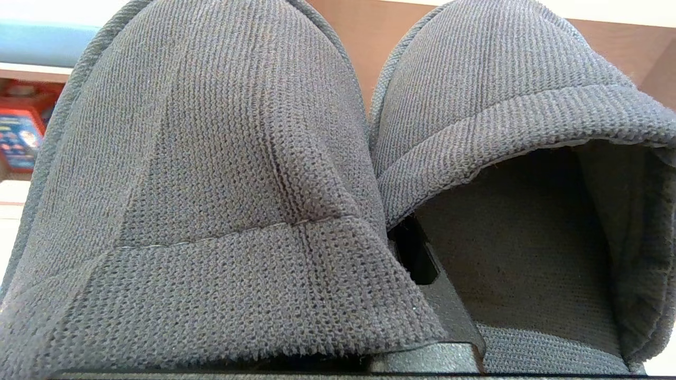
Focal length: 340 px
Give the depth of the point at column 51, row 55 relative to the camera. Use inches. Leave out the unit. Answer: 24.5
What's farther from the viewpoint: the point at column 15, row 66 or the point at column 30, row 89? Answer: point at column 30, row 89
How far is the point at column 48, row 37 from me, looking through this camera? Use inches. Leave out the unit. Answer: 23.8
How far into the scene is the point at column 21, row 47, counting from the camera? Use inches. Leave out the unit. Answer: 24.1
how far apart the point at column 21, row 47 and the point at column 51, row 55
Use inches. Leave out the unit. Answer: 1.8
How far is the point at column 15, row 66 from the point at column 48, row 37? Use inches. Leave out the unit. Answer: 3.7
